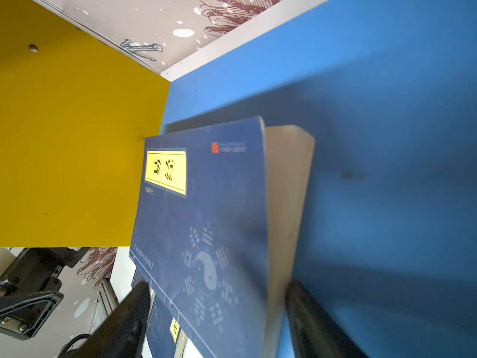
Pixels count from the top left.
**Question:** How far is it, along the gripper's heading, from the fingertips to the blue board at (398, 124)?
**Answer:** 1.7 centimetres.

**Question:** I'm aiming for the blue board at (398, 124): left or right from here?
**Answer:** Right.

